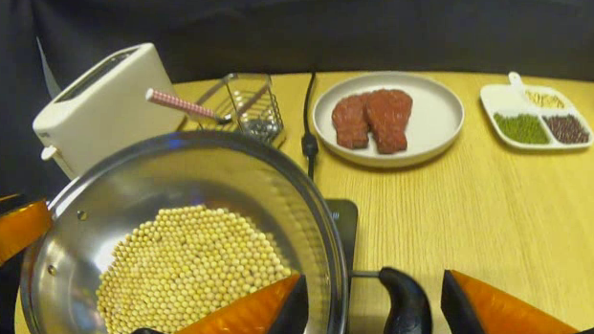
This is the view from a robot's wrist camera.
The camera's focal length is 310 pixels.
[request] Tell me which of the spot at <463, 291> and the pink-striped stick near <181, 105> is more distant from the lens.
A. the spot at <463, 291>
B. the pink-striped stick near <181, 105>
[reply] B. the pink-striped stick near <181, 105>
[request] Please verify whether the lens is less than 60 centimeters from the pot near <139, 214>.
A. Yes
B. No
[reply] A. Yes
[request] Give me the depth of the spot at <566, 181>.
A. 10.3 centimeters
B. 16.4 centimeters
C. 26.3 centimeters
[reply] C. 26.3 centimeters
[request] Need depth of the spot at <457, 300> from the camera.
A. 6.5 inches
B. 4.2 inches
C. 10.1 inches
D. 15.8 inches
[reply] B. 4.2 inches
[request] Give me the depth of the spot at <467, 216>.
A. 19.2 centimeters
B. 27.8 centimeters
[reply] B. 27.8 centimeters
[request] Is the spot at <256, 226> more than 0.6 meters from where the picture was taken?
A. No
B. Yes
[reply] A. No
